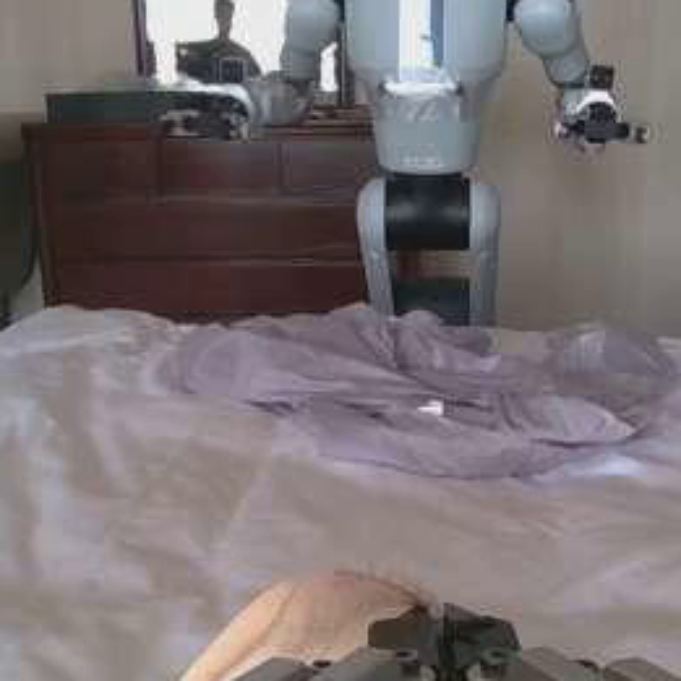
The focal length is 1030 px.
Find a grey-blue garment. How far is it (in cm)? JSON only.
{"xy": [416, 395], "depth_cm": 112.1}
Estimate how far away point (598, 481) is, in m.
0.986
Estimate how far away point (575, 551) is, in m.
0.825
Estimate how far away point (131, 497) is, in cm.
93.1
